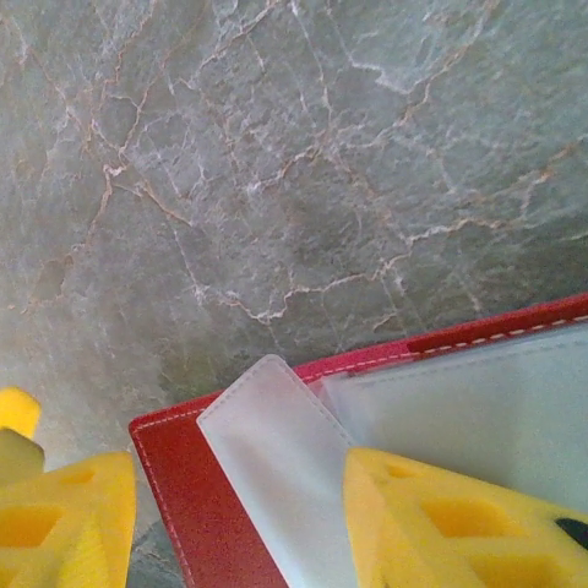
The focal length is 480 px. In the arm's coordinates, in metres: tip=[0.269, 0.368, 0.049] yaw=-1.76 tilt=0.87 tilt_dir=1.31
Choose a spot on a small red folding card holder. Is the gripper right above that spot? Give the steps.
Small red folding card holder: at (221, 550)
Where the gripper would land: (294, 434)
Error right in the image: about -0.020 m
Error up in the image: about -0.051 m
Image right, in the arm's axes = (cos(yaw), sin(yaw)) = (cos(-1.76), sin(-1.76)) = (-0.188, -0.982)
Image up, in the arm's axes = (-sin(yaw), cos(yaw)) = (0.982, -0.188)
Move = error right * image right + error up * image up = -0.020 * (-0.188, -0.982) + (-0.051) * (0.982, -0.188) = (-0.046, 0.029) m
Target = tip + move = (0.269, 0.368) + (-0.046, 0.029) = (0.223, 0.397) m
Distance to move = sqrt((-0.046)^2 + 0.029^2) = 0.054 m
Lined up (within 0.02 m)? 0.054 >= 0.02, so no
